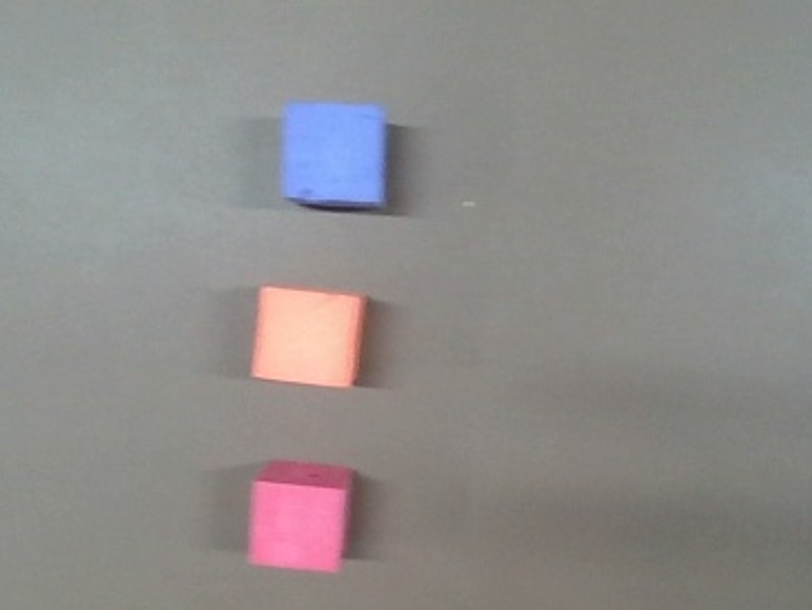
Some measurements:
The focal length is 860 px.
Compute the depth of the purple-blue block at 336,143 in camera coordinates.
around 53.2 centimeters
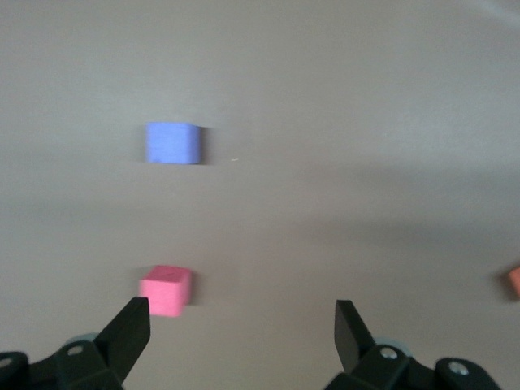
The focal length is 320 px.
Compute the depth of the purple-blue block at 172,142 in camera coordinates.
around 45.3 centimeters
